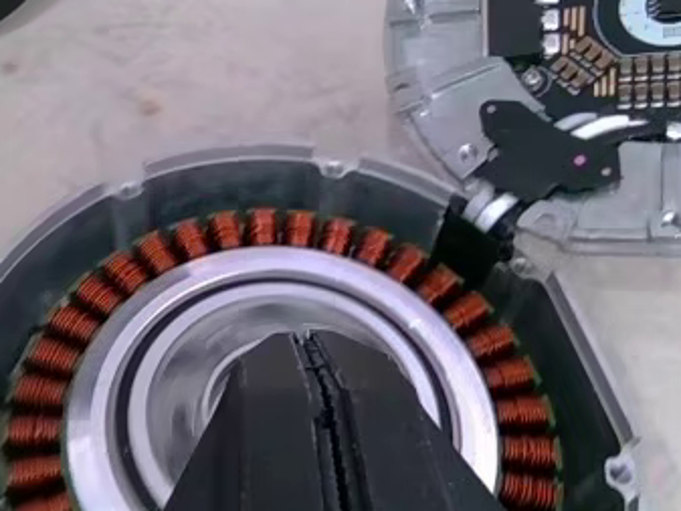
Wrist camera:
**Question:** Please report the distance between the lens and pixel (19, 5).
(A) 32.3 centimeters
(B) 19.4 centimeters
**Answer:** B

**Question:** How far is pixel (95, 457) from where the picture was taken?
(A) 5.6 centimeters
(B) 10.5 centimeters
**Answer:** B

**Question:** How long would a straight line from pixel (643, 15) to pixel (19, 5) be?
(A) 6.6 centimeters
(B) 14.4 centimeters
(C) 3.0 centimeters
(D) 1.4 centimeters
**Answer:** B

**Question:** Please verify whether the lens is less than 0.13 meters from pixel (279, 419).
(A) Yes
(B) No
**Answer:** A

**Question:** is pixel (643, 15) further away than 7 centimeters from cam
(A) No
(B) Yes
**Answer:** B

